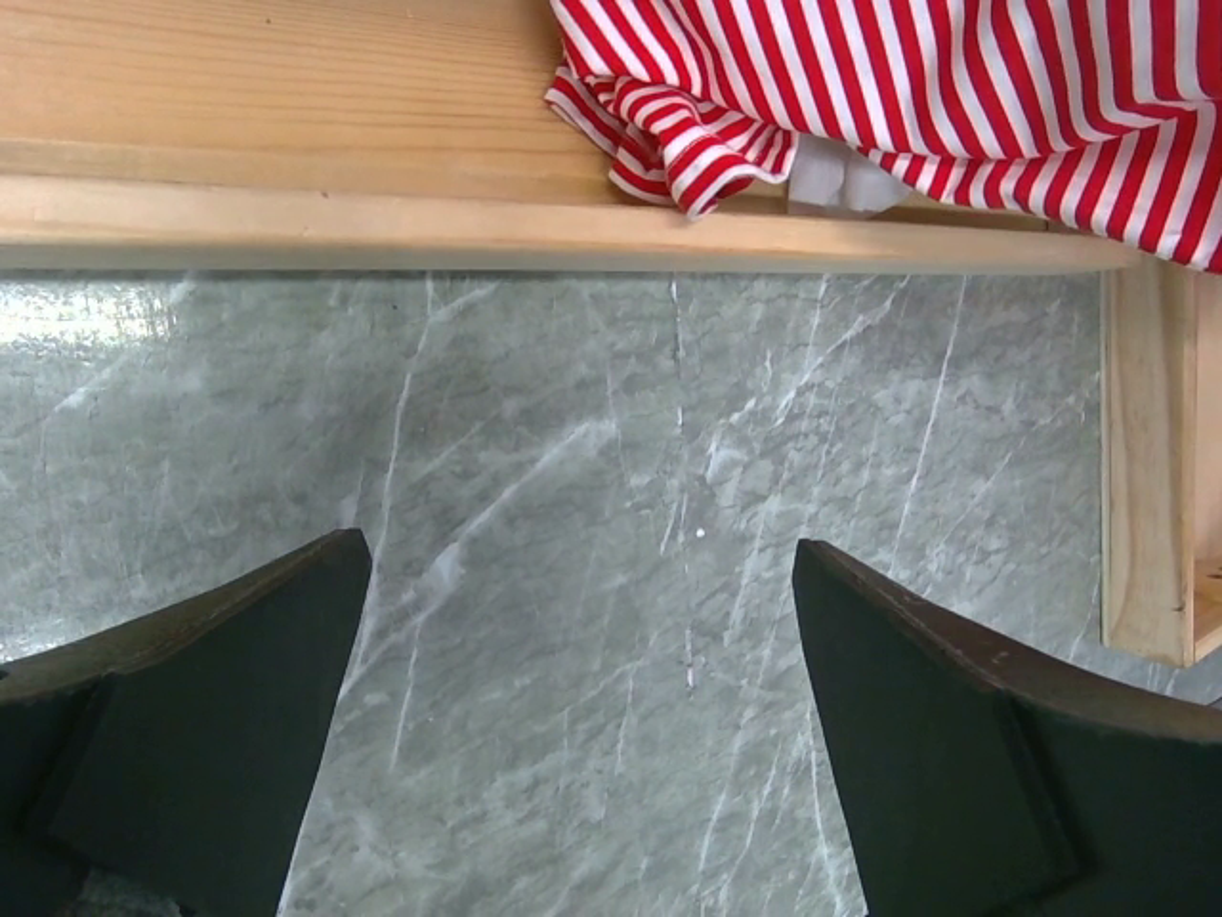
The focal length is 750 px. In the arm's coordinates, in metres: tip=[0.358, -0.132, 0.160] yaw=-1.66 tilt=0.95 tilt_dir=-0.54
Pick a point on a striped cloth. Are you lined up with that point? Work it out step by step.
Striped cloth: at (1072, 113)
Where the gripper would land, going straight down: (389, 490)
Offset right in the image ≈ 0.156 m
Offset up in the image ≈ 0.115 m
Image right, in the arm's axes = (cos(yaw), sin(yaw)) = (cos(-1.66), sin(-1.66)) = (-0.089, -0.996)
Image up, in the arm's axes = (-sin(yaw), cos(yaw)) = (0.996, -0.089)
Move = offset right × image right + offset up × image up = 0.156 × (-0.089, -0.996) + 0.115 × (0.996, -0.089) = (0.101, -0.166) m
New position = tip + move = (0.358, -0.132) + (0.101, -0.166) = (0.459, -0.298) m
Length of the move = √(0.101² + (-0.166)²) = 0.194 m
Lined up (within 0.02 m)? 0.194 ≥ 0.02, so no
